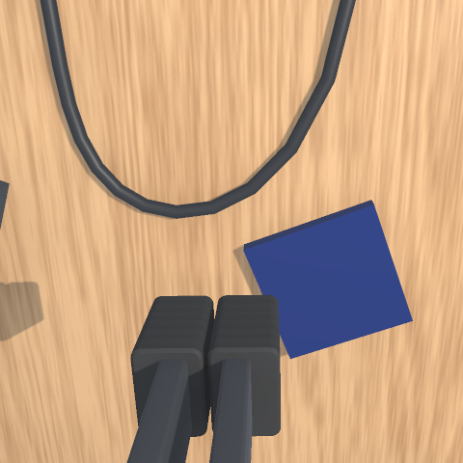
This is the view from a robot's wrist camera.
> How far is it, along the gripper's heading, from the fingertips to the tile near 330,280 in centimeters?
11.1 cm
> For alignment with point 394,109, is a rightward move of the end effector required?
yep
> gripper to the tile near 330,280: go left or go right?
right
